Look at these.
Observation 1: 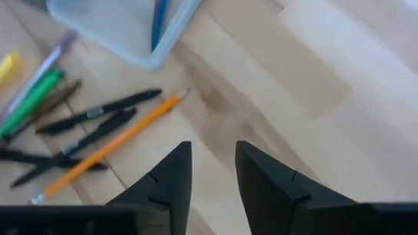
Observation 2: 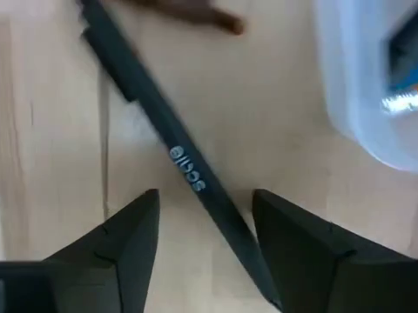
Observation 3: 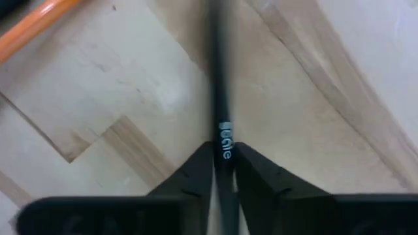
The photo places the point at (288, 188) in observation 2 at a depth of 11 cm.
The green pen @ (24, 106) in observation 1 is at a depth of 26 cm.
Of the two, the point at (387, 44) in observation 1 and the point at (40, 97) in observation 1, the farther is the point at (40, 97) in observation 1.
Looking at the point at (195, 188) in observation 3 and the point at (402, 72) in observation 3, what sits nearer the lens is the point at (195, 188) in observation 3.
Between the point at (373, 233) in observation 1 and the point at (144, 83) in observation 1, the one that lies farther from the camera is the point at (144, 83) in observation 1.
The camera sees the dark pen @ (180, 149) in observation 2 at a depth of 10 cm.
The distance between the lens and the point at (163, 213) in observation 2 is 11 cm.
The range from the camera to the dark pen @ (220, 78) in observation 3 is 10 cm.
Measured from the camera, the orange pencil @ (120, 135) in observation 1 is 25 cm away.
